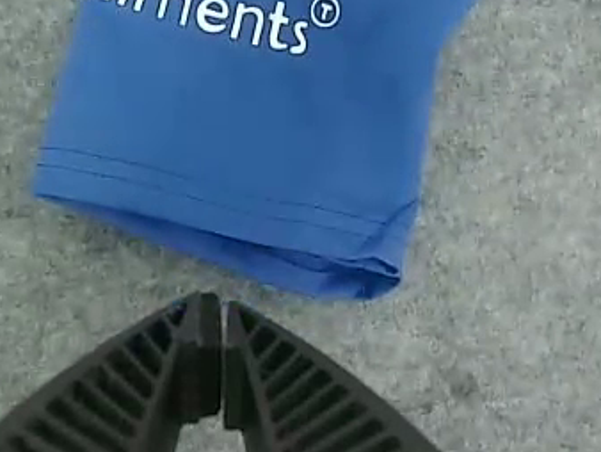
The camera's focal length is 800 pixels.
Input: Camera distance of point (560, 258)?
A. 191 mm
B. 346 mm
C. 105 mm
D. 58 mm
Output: B.
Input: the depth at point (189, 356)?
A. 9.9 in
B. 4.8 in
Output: B.
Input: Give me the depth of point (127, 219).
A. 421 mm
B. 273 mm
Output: B.
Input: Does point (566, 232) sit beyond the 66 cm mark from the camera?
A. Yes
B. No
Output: B.
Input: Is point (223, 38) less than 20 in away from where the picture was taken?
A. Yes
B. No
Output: A.
